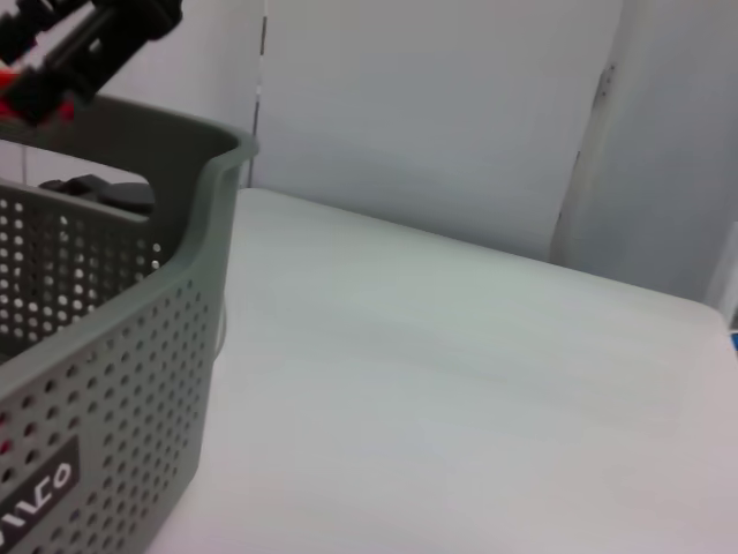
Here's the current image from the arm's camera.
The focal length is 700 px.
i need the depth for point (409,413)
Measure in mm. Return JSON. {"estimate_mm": 500}
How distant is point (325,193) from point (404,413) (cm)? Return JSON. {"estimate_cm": 46.6}
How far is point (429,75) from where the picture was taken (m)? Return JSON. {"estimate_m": 0.831}
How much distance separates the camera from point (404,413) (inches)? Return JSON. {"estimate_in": 19.6}
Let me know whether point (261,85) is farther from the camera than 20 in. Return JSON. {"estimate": true}
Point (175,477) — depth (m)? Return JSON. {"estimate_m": 0.353}
